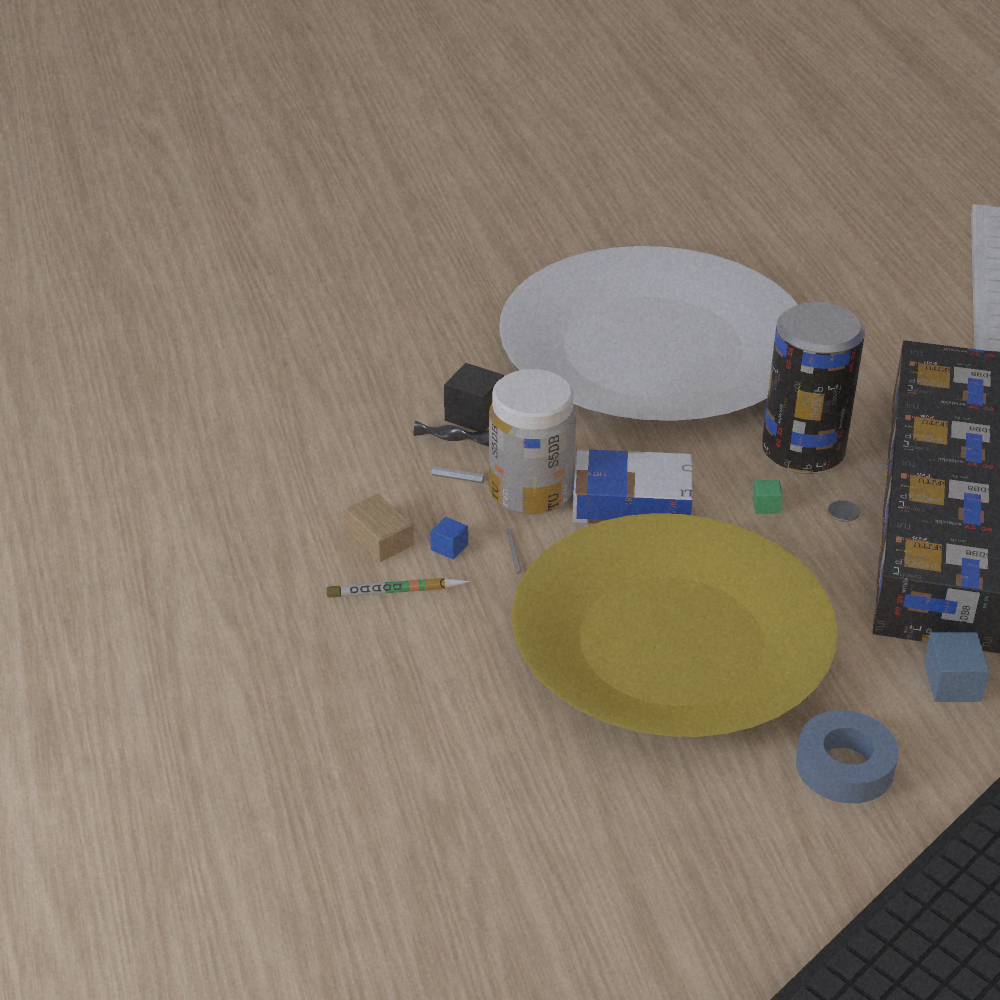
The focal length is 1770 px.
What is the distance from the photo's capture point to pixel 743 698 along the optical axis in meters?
1.18

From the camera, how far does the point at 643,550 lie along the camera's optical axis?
4.238ft

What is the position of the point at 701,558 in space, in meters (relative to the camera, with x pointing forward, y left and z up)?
(1.288, -0.147, -0.043)

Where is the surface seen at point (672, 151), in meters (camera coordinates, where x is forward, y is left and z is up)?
(1.785, -0.174, 0.352)

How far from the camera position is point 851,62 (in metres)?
1.94

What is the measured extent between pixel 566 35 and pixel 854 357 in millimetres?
817

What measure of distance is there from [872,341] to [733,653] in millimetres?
420

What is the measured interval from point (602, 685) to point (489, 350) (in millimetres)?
413

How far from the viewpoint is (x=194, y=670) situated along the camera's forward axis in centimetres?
121.2

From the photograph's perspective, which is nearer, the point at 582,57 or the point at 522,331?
the point at 522,331

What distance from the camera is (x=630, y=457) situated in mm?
1351

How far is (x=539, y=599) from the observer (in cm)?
124.3

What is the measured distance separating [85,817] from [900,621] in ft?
1.85

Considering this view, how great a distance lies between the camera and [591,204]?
170.3 centimetres

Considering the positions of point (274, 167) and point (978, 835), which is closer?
point (978, 835)

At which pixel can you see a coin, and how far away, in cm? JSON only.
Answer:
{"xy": [843, 511], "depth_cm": 134.3}

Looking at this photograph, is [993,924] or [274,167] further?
[274,167]

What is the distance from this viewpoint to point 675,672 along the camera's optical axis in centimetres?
120.7
